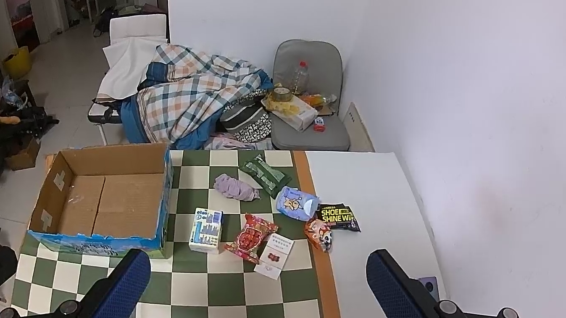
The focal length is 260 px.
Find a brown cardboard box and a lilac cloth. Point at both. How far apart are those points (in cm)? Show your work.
Brown cardboard box: pixel (102, 199), depth ≈ 61.3 cm
Lilac cloth: pixel (233, 188), depth ≈ 65.1 cm
Offset in the image plane ≈ 36.1 cm
Depth offset = 65.1 − 61.3 = 3.8 cm
Total distance = √(offset in the image plane² + depth offset²) = √(36.1² + 3.8²) = 36.3 cm
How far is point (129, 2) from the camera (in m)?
3.17
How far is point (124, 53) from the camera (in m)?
1.28
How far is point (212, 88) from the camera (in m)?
1.22
